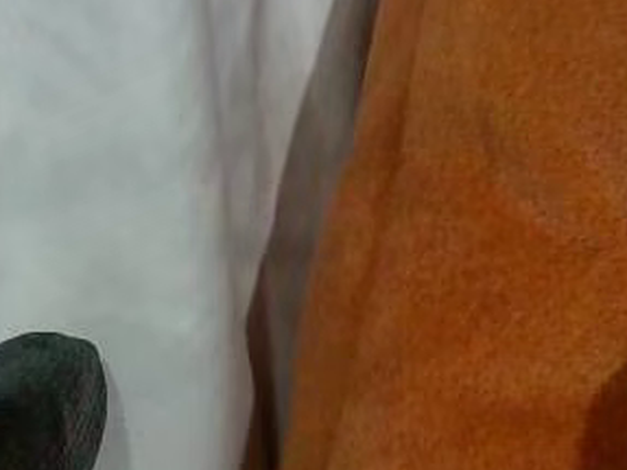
Report the depth value at the spot at pixel column 464, row 245. 4.3 inches
How far back from the lens is the spot at pixel column 492, row 230? 4.3 inches
What's the depth to the spot at pixel column 597, row 114? 4.4 inches
